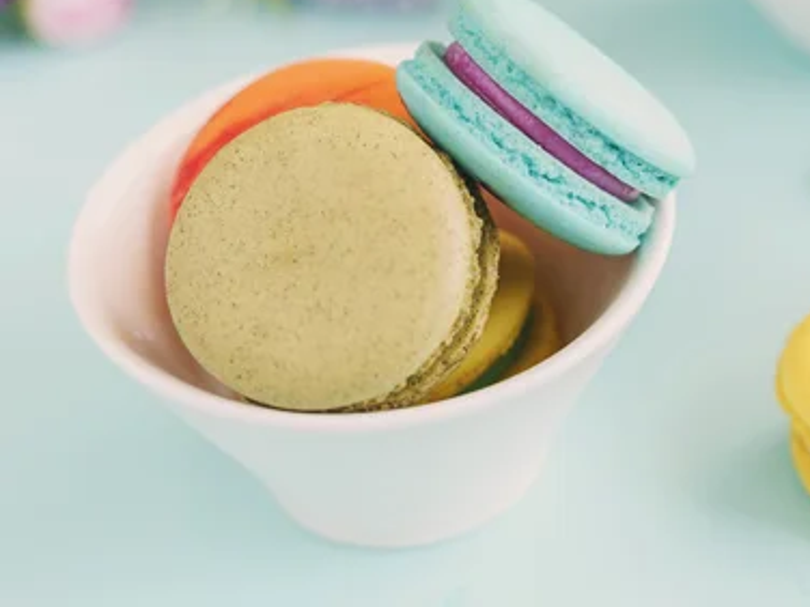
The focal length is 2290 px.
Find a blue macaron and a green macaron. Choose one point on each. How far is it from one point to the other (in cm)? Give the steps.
Blue macaron: pixel (546, 121), depth ≈ 33.7 cm
Green macaron: pixel (330, 263), depth ≈ 32.7 cm
Difference in the image plane ≈ 3.7 cm
Depth difference = 33.7 − 32.7 = 1.0 cm
Distance = √(difference in the image plane² + depth difference²) = √(3.7² + 1.0²) = 3.8 cm
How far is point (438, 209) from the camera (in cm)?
32.8
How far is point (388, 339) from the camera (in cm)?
32.2
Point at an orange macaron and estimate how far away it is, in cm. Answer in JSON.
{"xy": [285, 100], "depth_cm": 35.7}
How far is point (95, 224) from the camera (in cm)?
34.7
